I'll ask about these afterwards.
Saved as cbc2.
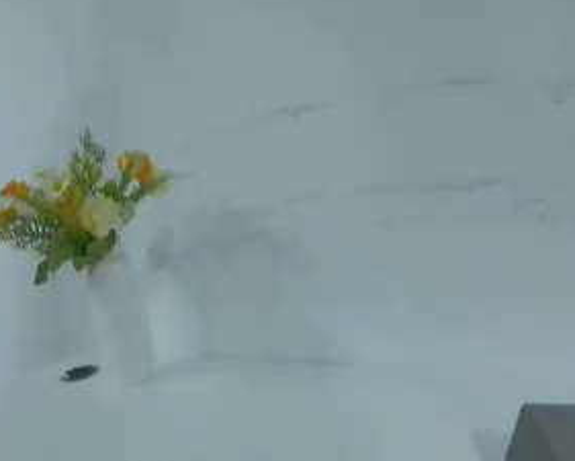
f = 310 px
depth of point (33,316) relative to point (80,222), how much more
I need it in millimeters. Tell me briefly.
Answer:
My estimate is 218 millimeters.
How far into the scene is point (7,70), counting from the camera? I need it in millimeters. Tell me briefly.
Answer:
I'd estimate 466 millimeters.
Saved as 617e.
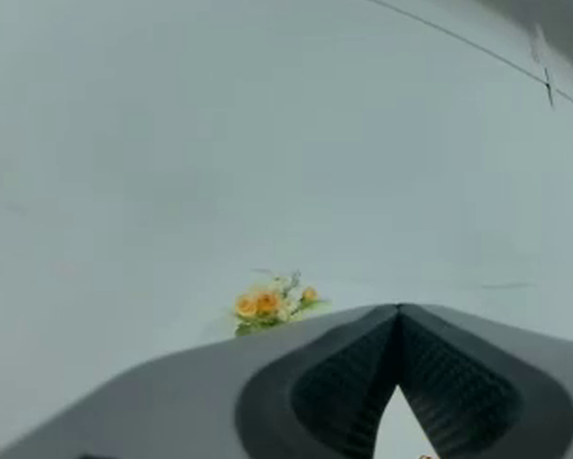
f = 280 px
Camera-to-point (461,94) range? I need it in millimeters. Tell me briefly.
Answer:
That's 774 millimeters.
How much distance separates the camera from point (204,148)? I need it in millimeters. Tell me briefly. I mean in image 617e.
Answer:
Close to 685 millimeters.
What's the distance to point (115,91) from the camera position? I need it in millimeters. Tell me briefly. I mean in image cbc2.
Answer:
I'd estimate 422 millimeters.
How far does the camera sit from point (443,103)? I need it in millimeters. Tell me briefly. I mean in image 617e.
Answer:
Approximately 762 millimeters.
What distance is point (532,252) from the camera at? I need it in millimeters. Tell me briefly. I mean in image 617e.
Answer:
I'd estimate 749 millimeters.
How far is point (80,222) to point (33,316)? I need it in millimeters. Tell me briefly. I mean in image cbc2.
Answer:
About 430 millimeters apart.
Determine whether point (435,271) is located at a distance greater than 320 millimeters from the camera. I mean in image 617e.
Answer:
yes
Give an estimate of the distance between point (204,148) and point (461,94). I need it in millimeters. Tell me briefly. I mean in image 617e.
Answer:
851 millimeters or so.
